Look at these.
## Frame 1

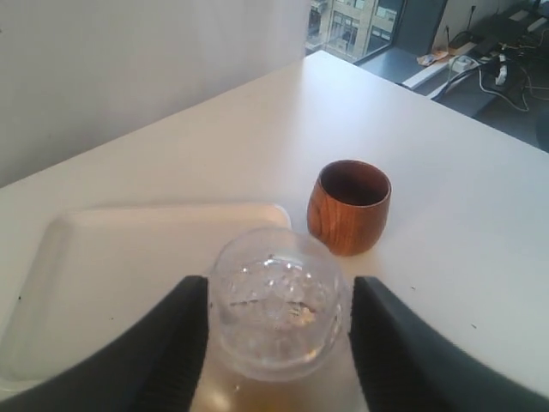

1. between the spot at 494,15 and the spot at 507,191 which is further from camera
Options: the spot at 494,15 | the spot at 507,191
the spot at 494,15
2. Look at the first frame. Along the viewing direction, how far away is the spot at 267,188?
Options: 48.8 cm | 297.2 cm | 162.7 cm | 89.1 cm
48.8 cm
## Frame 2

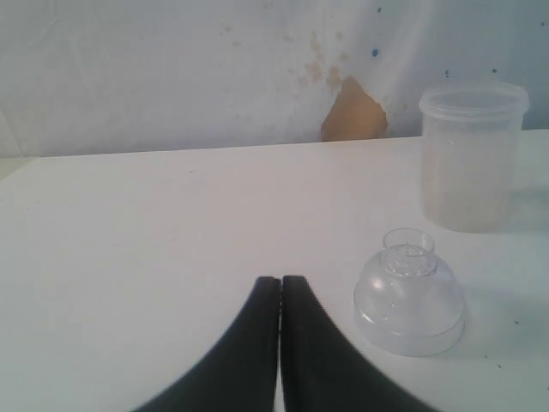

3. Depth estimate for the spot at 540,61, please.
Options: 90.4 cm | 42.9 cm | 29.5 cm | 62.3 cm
62.3 cm
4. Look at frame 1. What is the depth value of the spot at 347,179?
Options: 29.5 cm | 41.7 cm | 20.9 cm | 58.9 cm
41.7 cm
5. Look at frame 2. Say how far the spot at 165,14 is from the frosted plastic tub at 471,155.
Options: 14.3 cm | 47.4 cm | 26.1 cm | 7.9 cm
47.4 cm
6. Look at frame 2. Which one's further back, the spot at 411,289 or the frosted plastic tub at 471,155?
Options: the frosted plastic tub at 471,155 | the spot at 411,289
the frosted plastic tub at 471,155
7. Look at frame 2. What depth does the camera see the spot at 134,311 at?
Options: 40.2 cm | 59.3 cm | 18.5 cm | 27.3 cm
40.2 cm
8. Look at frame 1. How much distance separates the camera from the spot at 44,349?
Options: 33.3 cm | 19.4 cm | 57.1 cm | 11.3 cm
33.3 cm
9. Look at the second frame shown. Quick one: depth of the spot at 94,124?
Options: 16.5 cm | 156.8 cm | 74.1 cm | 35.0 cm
74.1 cm
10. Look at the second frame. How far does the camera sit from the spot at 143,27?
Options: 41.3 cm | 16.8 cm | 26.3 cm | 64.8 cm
64.8 cm
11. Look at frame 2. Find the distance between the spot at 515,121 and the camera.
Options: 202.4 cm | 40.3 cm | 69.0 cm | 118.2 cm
40.3 cm
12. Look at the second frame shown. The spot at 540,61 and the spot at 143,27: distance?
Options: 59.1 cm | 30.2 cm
59.1 cm
